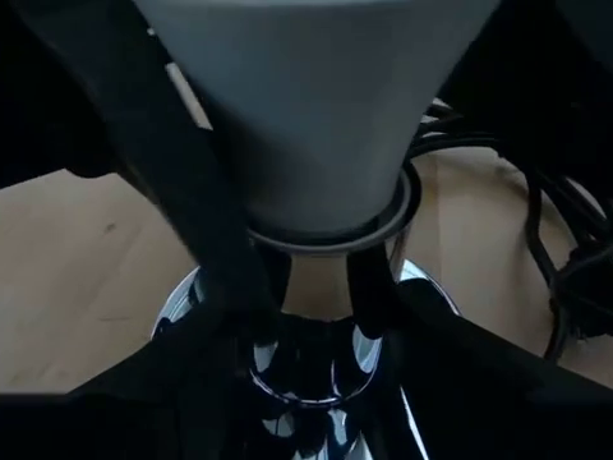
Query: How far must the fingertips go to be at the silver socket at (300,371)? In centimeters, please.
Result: 1.7 cm.
